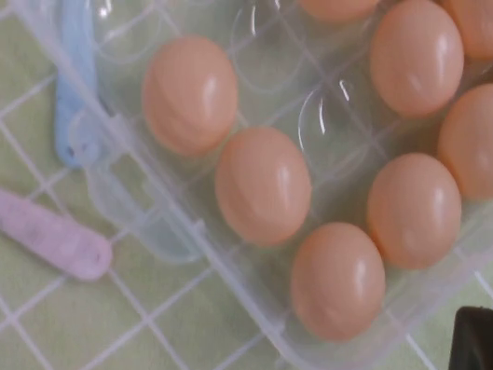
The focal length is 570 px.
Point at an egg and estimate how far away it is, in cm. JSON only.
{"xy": [337, 275], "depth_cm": 24.4}
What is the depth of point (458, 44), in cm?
26.5
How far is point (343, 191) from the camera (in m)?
0.292
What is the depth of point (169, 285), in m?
0.284
